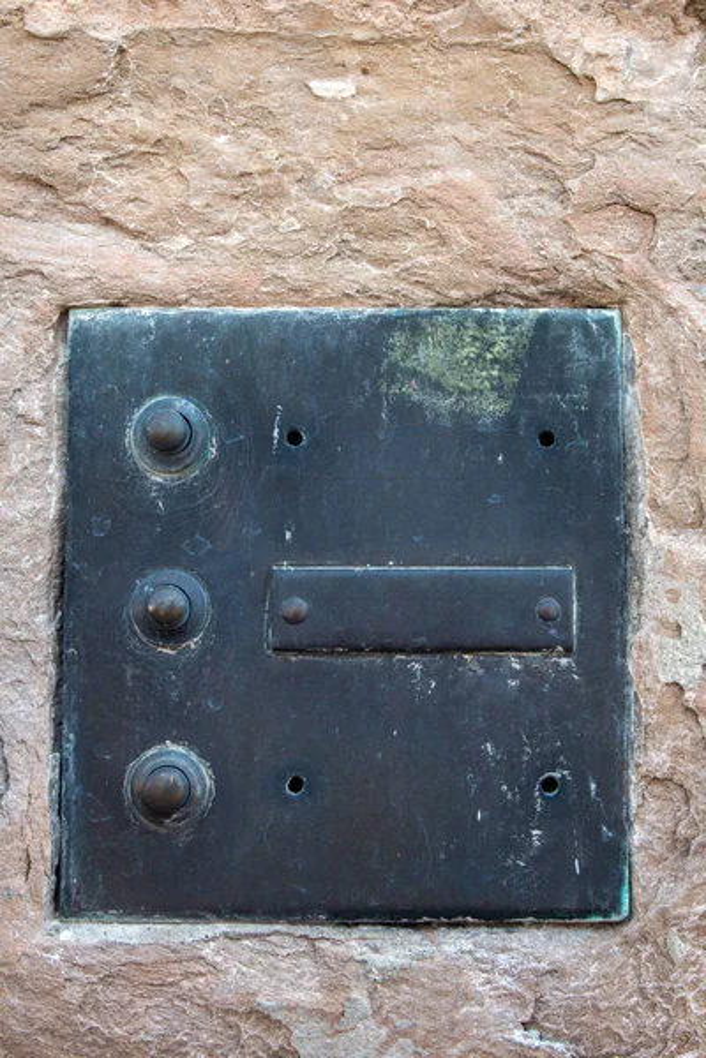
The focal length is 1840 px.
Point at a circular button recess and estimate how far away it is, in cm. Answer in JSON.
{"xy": [168, 787], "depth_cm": 52.1}
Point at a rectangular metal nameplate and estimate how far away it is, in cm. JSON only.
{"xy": [345, 616], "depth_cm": 53.0}
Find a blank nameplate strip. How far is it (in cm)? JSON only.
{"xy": [420, 609], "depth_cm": 53.0}
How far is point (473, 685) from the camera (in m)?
0.531
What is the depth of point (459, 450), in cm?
53.6
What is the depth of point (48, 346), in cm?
53.6
